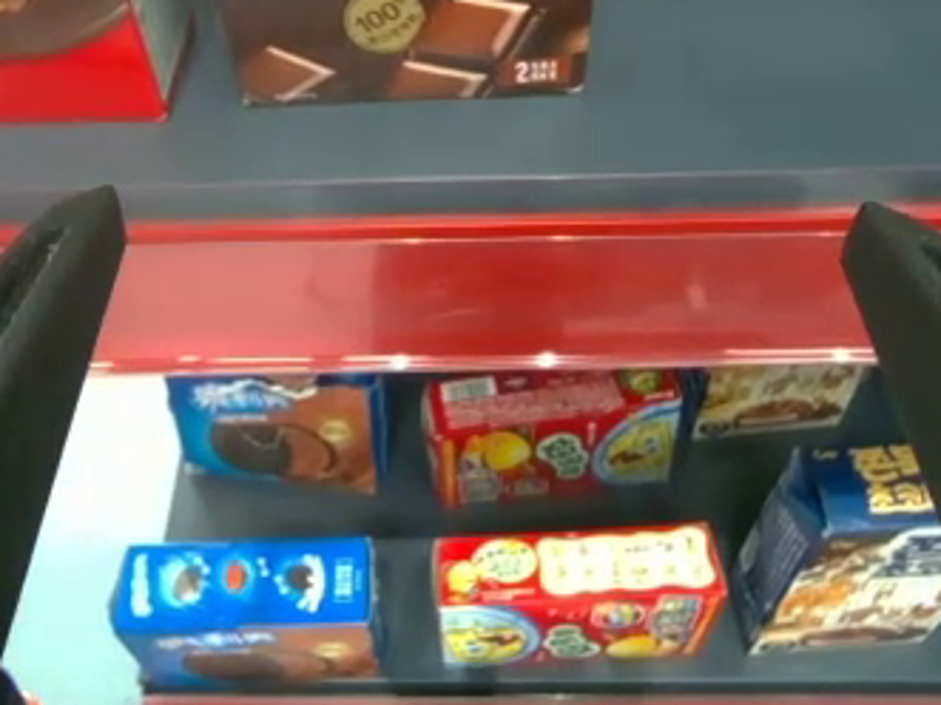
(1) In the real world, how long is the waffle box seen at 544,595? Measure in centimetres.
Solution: 14 centimetres
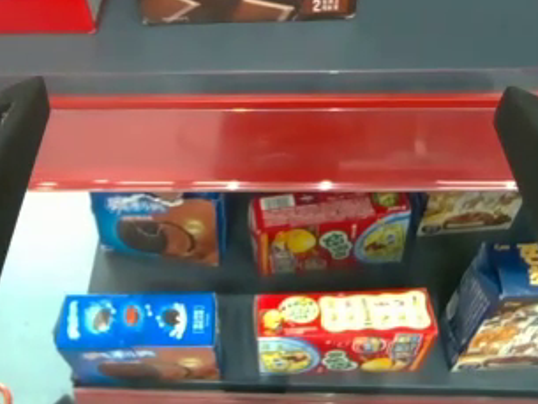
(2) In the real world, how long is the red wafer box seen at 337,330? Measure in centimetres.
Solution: 14 centimetres
